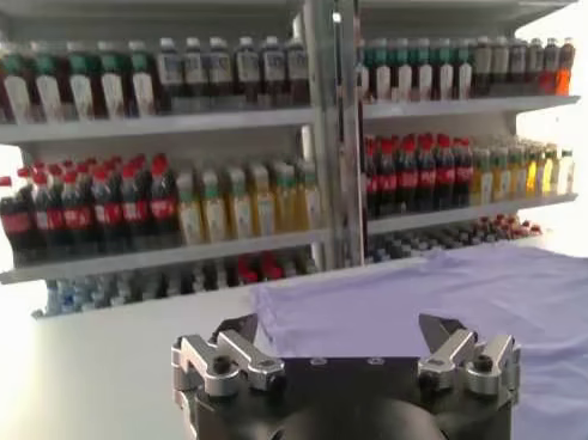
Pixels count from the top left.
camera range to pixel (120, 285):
123.5 cm
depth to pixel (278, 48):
114.5 cm
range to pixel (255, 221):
118.5 cm
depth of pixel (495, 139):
154.2 cm
